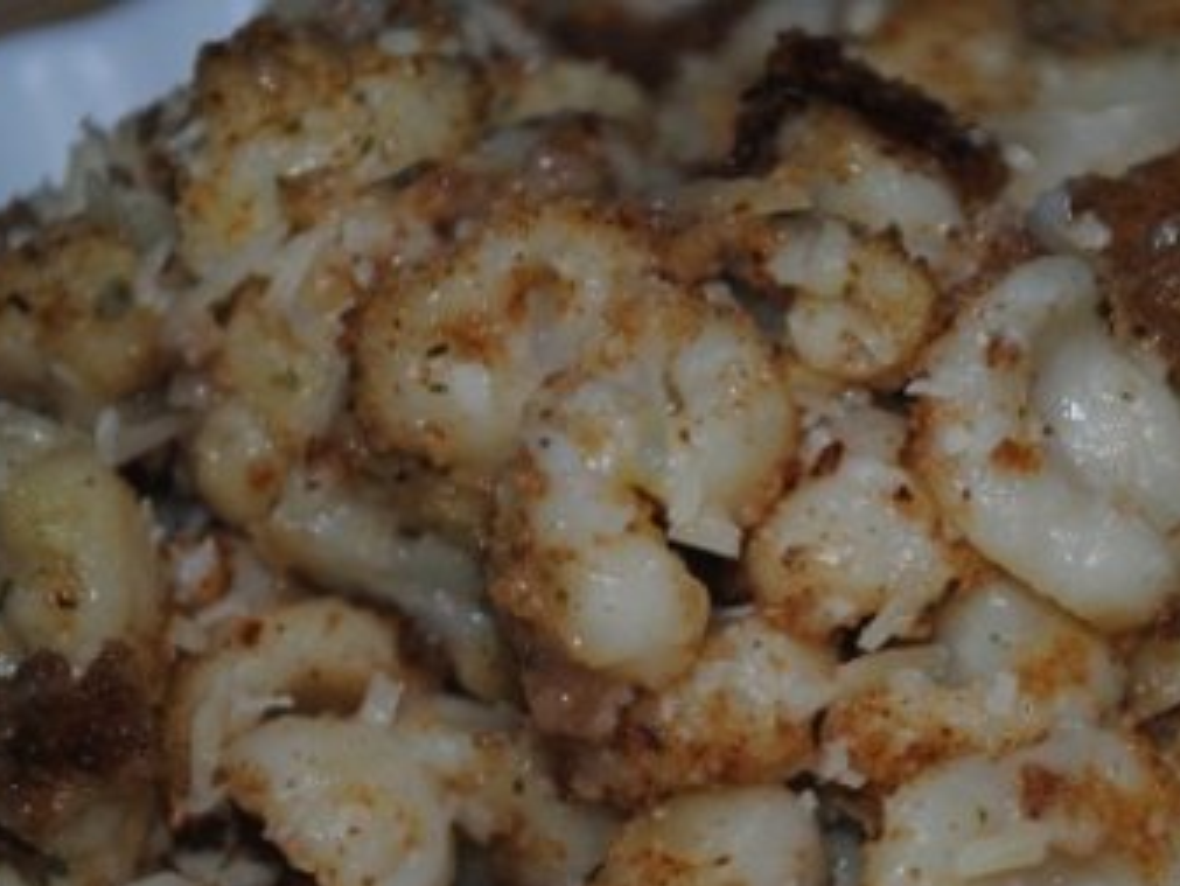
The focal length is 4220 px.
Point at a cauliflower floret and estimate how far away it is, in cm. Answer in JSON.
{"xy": [1059, 446], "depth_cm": 34.5}
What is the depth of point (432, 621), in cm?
36.7
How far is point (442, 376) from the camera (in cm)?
34.9
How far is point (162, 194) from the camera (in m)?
0.39
